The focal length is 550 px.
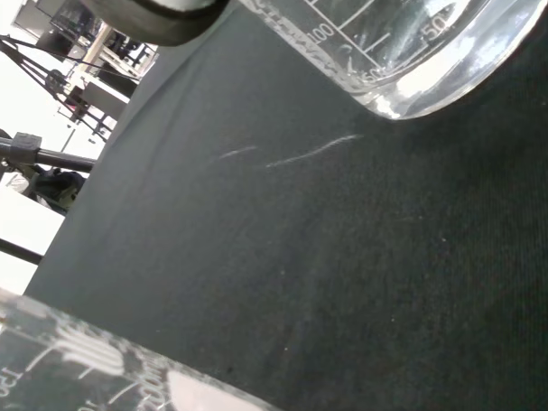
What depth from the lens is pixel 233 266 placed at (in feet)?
0.66

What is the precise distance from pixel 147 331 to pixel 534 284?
176 mm

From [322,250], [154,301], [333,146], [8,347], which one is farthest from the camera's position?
[154,301]

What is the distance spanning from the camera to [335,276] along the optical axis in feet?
0.48

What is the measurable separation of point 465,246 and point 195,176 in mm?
207

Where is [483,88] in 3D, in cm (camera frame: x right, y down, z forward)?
(5.2, -2.9, 13.7)

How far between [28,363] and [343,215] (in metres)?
0.09

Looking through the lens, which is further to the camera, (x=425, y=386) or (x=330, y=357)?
(x=330, y=357)

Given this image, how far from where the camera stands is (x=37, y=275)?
56.9cm

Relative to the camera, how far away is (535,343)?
3.57 inches

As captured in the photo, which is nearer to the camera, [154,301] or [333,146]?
[333,146]

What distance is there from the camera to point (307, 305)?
5.88 inches

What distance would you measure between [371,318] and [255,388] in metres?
0.04

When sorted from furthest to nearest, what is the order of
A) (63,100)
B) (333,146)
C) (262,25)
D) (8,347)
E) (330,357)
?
1. (63,100)
2. (262,25)
3. (333,146)
4. (330,357)
5. (8,347)

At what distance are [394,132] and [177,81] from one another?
38.3 cm

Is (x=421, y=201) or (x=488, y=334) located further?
(x=421, y=201)

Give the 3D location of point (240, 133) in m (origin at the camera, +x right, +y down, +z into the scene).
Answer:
(-0.017, -0.037, 0.278)

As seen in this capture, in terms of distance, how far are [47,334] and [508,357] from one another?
0.07 meters

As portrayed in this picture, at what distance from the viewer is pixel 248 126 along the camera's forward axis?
274mm

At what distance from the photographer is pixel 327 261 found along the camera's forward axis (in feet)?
0.50

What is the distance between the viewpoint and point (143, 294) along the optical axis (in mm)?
267

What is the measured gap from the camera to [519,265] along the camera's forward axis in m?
0.10

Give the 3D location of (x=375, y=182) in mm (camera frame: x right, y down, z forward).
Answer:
(28, -6, 154)
